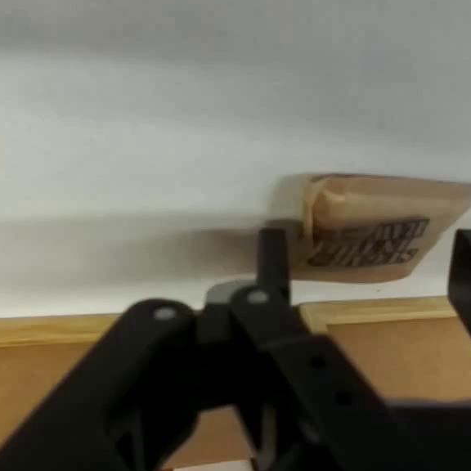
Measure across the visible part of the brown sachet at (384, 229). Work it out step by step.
Physical size ≈ 4.9 cm
Edges: (285, 224), (443, 233)
Apparent size = sqrt((443 - 285)^2 + (233 - 224)^2) = 158 px
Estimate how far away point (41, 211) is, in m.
0.15
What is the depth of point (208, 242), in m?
0.17
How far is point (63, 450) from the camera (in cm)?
8.4
